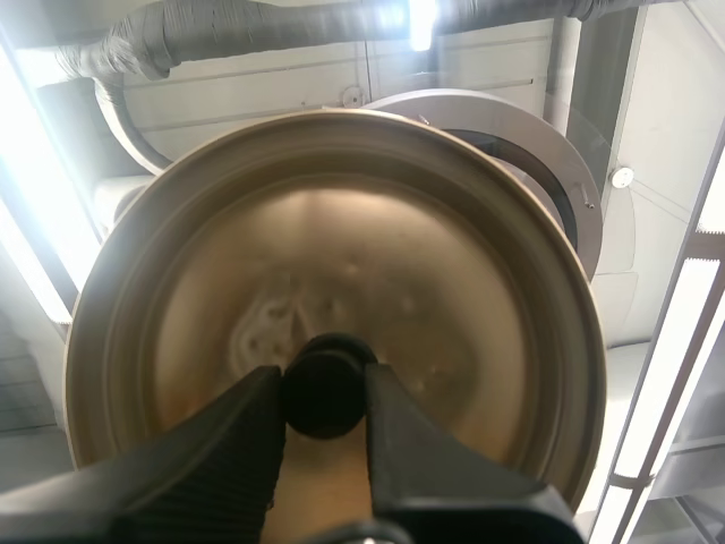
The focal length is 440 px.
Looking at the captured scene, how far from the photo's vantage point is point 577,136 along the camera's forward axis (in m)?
1.67

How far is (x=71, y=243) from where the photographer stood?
1183 mm

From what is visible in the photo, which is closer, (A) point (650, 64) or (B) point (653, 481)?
(A) point (650, 64)

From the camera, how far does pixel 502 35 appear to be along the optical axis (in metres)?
1.76

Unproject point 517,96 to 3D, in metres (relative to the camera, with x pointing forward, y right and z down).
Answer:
(1.871, 0.625, -0.744)

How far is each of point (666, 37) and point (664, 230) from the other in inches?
31.82

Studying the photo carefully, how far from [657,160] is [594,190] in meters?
0.91

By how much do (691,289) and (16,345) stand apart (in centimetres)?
272.9

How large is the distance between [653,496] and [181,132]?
297.0cm

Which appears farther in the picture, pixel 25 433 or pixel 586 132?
pixel 25 433

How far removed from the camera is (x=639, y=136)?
1.75m

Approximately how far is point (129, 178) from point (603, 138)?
5.551 feet

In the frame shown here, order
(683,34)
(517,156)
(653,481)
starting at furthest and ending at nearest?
1. (653,481)
2. (683,34)
3. (517,156)

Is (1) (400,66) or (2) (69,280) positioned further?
(1) (400,66)

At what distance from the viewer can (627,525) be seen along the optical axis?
6.843 feet

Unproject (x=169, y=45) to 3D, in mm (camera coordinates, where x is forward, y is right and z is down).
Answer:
(1070, -494, -552)

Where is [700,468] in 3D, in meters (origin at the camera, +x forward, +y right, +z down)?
(2.127, 1.609, 0.965)

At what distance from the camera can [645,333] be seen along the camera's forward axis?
2270mm

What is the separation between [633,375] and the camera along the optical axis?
6.847ft

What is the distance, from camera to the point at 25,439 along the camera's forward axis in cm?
231.1

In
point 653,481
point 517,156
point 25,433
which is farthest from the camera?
point 25,433

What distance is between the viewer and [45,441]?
7.509 ft

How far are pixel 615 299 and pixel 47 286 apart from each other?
1.63 m
